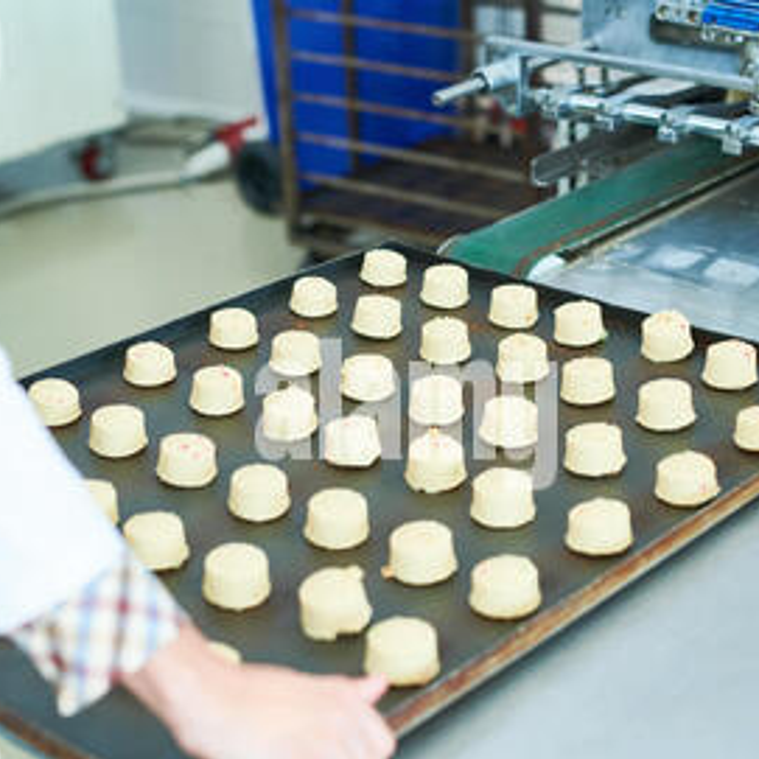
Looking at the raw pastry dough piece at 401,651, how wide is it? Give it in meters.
about 0.05 m
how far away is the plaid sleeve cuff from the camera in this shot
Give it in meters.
about 1.38 m
